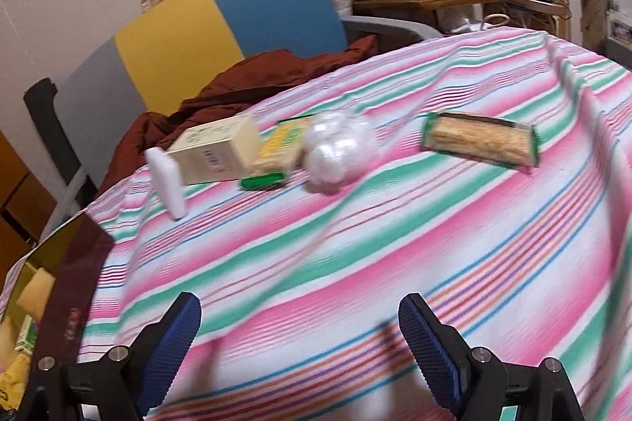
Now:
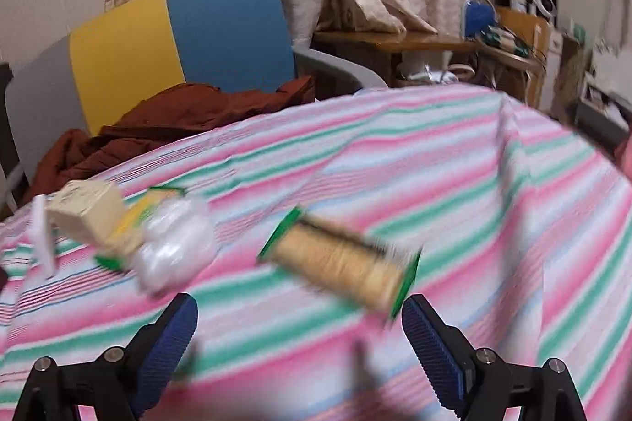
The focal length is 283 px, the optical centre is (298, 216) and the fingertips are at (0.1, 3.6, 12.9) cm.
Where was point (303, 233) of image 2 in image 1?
[450, 120]
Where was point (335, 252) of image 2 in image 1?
[479, 128]
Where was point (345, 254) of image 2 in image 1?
[487, 129]
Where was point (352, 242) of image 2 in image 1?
[488, 121]
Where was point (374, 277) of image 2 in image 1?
[514, 140]
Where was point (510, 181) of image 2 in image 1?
[573, 84]
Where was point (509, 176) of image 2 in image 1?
[571, 82]
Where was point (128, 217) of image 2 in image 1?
[271, 143]
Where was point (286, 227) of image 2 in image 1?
[432, 121]
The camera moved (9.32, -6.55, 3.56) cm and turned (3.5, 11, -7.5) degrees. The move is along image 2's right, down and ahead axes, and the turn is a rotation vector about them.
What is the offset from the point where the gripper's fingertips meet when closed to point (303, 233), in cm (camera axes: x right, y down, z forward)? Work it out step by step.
Same point in image 1: (450, 120)
Lens distortion: too large to triangulate
Depth by eye ~ 19.8 cm
Right of the camera = (x - centre x) * depth / focal length = (303 - 298) * 19.8 / 283 = 0.3 cm
Down from the camera = (y - centre y) * depth / focal length = (233 - 216) * 19.8 / 283 = 1.2 cm
Offset = (right, down, depth) - fingertips = (0.3, 1.2, 19.8) - (0.1, 3.6, 12.9) = (0.2, -2.4, 6.9) cm
Between the fingers? no
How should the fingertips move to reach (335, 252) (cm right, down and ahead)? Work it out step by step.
Same point in image 1: (479, 128)
Lens distortion: too large to triangulate
Depth by eye ~ 18.1 cm
Right of the camera = (x - centre x) * depth / focal length = (335 - 298) * 18.1 / 283 = 2.4 cm
Down from the camera = (y - centre y) * depth / focal length = (252 - 216) * 18.1 / 283 = 2.3 cm
Offset = (right, down, depth) - fingertips = (2.4, 2.3, 18.1) - (0.1, 3.6, 12.9) = (2.3, -1.3, 5.2) cm
Between the fingers? no
